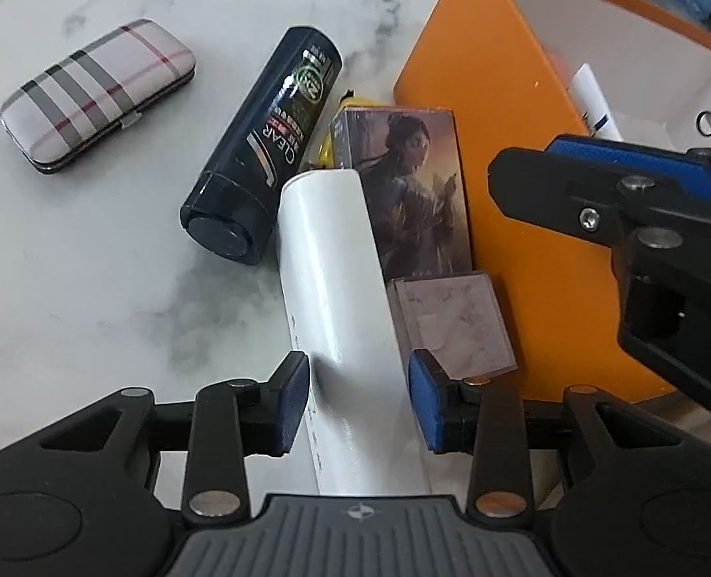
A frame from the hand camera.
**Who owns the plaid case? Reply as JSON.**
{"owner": null, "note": "can't tell from the photo"}

**Would you say the orange box at (494, 105) sits under 87 millimetres away from the camera? Yes or no?**
No.

**So how far away from us is the spot at pixel (359, 60) in this picture? [millimeters] Roughly is fine. Don't use digits.**
Two hundred ninety-one millimetres.

**What's the camera depth reading for the spot at pixel (115, 339)? [millimeters] Roughly is fine. Don't use digits.**
One hundred ninety-one millimetres.

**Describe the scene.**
Several items lie on a marble-patterned surface, including a plaid case, a dark bottle, a long white object and a box with a picture of a woman. An orange container stands on the right. Black gripper parts with blue pads are in the foreground.

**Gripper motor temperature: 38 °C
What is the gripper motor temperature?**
The gripper motor temperature is 38 °C.

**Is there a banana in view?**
No, there is no banana in view.

**distance from camera to the picture box at (415, 183)? [millimeters] Roughly is fine. Don't use digits.**
Two hundred fifteen millimetres.

